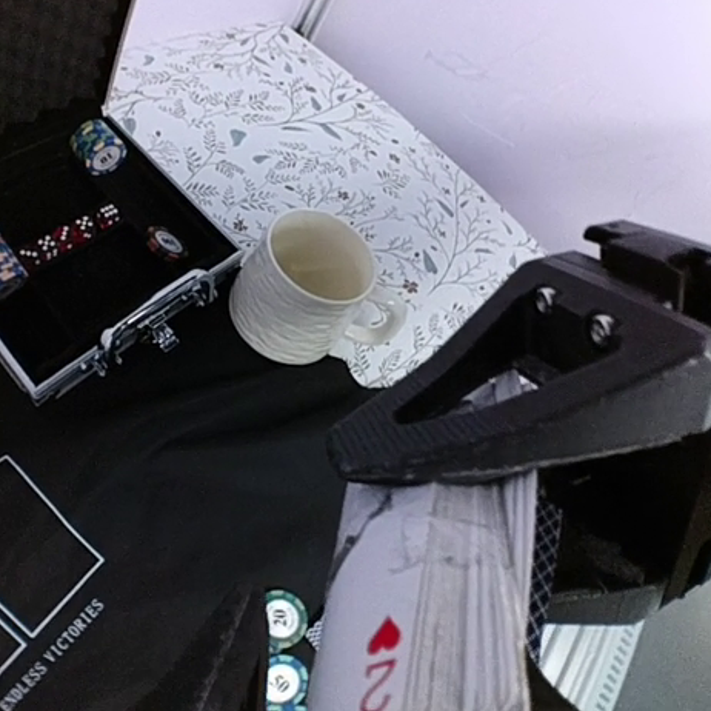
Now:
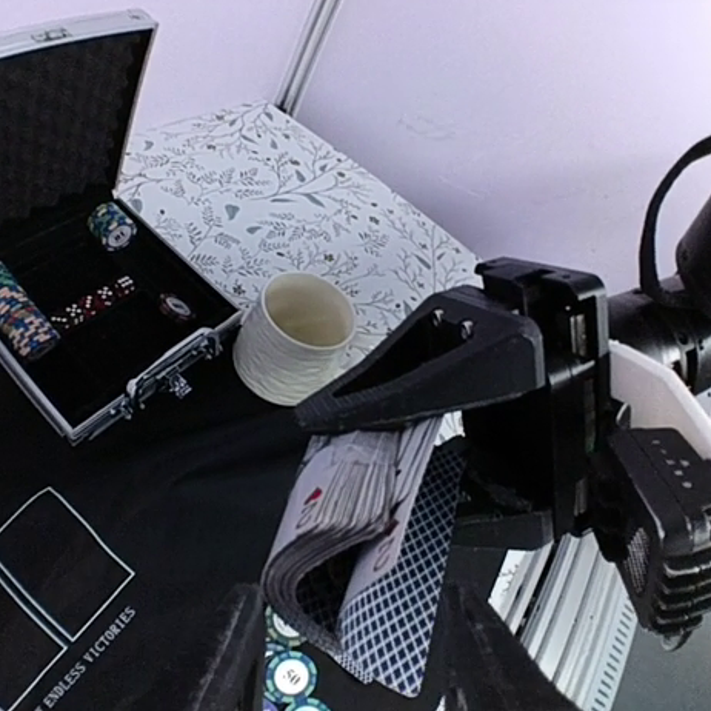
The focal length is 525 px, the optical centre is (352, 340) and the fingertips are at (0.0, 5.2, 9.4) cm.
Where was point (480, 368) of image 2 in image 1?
[636, 399]
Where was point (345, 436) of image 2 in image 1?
[416, 492]
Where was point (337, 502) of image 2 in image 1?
[434, 665]
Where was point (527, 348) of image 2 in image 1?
[707, 374]
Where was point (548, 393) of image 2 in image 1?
out of view
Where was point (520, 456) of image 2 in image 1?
[638, 505]
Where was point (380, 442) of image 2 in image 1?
[476, 511]
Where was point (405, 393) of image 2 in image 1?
[519, 432]
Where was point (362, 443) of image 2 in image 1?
[447, 514]
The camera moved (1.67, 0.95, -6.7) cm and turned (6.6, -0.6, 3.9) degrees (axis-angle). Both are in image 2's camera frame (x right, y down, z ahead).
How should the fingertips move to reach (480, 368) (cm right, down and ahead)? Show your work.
Match in image 1: (636, 399)
Lens distortion: too large to triangulate
Estimated depth ~ 14.8 cm
Right of the camera = (x - centre x) * depth / focal length = (480 - 352) * 14.8 / 525 = 3.6 cm
Down from the camera = (y - centre y) * depth / focal length = (368 - 340) * 14.8 / 525 = 0.8 cm
Offset = (right, down, depth) - fingertips = (3.6, 0.8, 14.8) - (0.0, 5.2, 9.4) = (3.6, -4.4, 5.4) cm
Between the fingers? no
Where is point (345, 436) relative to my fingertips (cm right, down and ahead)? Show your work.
Match in image 1: (416, 492)
Lens distortion: small
Without the rotation = (416, 492) rotated by (-6.6, 0.6, -3.9) degrees = (437, 555)
Disparity in y = 555 - 436 = 119 px
Pixels from centre = 555 - 340 = 215 px
Depth = (focal length * move down - pixels from centre * move ahead) / disparity = (525 * 0.95 - 215 * (-6.7)) / 119 = (498.75 - (-1440.5)) / 119 = 1939.25 / 119 = 16.3 cm
Right of the camera = (x - centre x) * depth / focal length = (345 - 352) * 16.3 / 525 = -0.2 cm
Down from the camera = (y - centre y) * depth / focal length = (436 - 340) * 16.3 / 525 = 3.0 cm
Offset = (right, down, depth) - fingertips = (-0.2, 3.0, 16.3) - (0.0, 5.2, 9.4) = (-0.2, -2.2, 6.9) cm
Between the fingers? no
